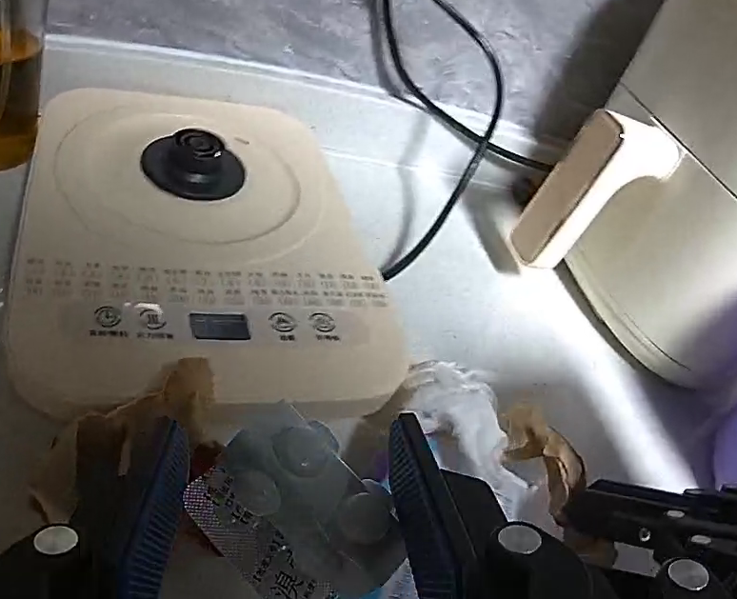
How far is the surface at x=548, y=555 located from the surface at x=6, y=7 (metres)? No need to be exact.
About 0.31 metres.

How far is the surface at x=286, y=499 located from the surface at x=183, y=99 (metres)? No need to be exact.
About 0.30 metres.

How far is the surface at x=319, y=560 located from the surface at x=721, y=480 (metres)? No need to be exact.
About 0.31 metres.

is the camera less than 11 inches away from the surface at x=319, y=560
Yes.

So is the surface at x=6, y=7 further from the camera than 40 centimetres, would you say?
No.

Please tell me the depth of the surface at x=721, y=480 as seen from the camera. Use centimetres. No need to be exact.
About 31 centimetres.

